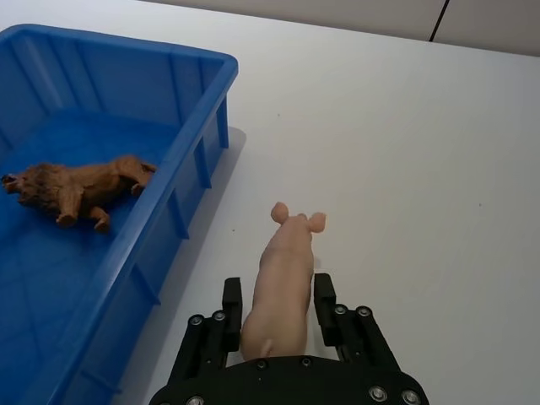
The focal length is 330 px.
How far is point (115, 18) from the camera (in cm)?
42.6
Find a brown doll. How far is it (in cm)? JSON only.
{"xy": [70, 193], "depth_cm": 20.5}
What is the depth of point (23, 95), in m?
0.259
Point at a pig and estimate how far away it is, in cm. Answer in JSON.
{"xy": [274, 329], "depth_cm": 14.5}
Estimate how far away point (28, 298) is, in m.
0.196
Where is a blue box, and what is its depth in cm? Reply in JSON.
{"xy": [89, 97], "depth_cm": 28.4}
